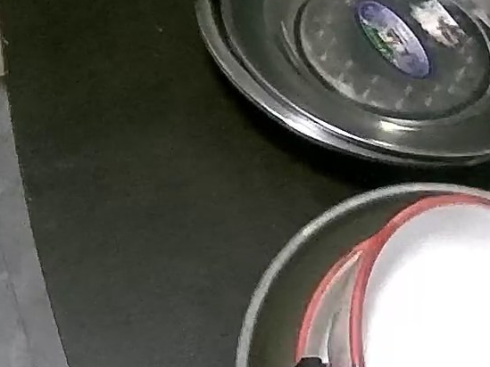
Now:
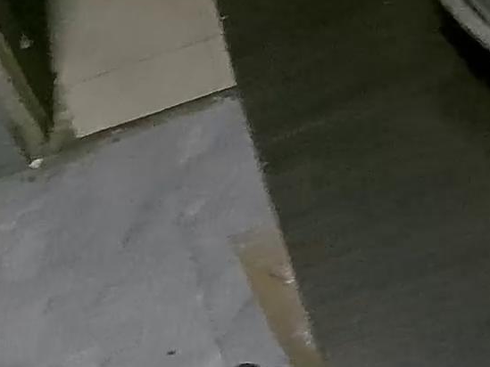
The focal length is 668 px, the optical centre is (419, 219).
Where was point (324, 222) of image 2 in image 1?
[80, 259]
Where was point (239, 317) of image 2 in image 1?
[38, 302]
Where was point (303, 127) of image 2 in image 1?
[67, 161]
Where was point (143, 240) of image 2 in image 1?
out of view
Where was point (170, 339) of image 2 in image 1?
out of view
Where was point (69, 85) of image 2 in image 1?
out of view
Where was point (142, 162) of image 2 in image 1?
out of view
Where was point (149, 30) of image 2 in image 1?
out of view
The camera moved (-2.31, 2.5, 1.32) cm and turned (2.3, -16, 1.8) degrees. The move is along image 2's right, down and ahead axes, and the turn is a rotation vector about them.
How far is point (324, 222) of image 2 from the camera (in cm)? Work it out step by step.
Match in image 1: (80, 259)
Lens distortion: too large to triangulate
Depth ≈ 22.3 cm
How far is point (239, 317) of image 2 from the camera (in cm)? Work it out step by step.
Match in image 1: (38, 302)
Lens distortion: too large to triangulate
Depth ≈ 98.9 cm
